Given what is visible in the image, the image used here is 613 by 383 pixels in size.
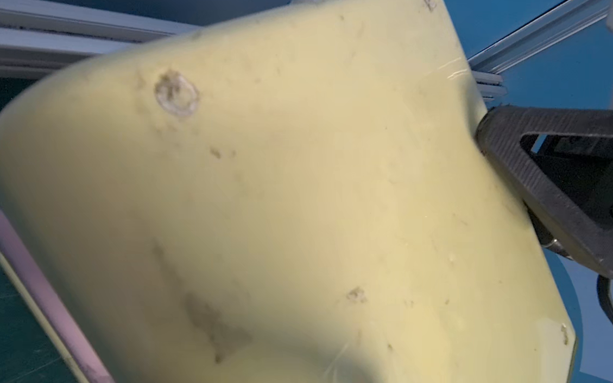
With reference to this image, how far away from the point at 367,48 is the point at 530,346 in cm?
14.3

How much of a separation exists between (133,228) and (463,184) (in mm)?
131

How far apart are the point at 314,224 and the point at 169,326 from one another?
0.04 metres

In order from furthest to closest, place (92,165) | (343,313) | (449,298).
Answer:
(449,298) > (343,313) > (92,165)

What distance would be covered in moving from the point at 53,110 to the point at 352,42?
0.290ft

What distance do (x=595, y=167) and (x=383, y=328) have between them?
0.432ft

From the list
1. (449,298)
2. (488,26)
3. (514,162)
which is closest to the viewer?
(449,298)

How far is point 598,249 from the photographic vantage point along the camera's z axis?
152 mm

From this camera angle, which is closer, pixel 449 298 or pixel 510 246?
pixel 449 298

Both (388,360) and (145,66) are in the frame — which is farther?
(388,360)

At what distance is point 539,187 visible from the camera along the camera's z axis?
0.511 ft

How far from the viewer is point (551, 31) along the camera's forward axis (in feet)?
1.78

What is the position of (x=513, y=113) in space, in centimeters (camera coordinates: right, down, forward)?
(8.5, -3.0, 15.9)

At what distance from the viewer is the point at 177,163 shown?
72 mm

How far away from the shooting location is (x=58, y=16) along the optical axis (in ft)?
0.65

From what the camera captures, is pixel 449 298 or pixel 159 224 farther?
pixel 449 298

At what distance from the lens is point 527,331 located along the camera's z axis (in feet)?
0.56

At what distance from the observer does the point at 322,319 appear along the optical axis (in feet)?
0.29

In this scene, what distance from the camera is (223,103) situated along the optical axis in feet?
0.27

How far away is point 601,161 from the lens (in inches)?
6.50

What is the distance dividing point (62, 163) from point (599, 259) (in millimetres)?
184

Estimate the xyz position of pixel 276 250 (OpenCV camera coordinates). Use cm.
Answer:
(-0.7, 1.3, 8.4)

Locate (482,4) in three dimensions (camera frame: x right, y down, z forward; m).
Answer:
(0.201, -0.203, 0.437)
